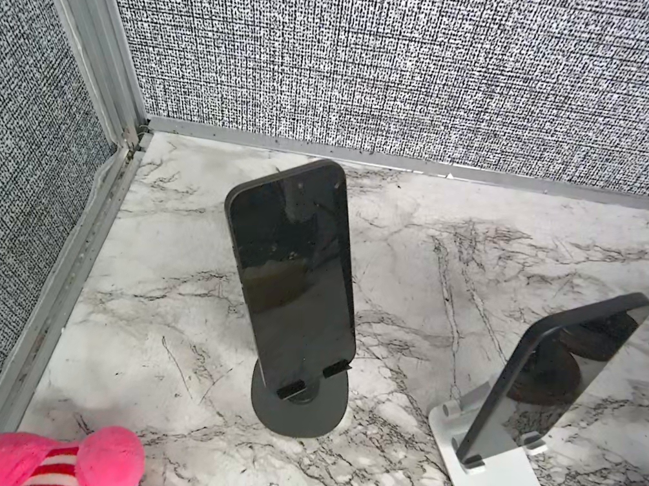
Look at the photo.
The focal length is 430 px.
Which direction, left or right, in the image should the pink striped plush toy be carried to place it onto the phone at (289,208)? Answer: Right.
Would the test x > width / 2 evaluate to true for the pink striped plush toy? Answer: No.
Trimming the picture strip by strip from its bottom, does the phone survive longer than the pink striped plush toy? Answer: Yes.
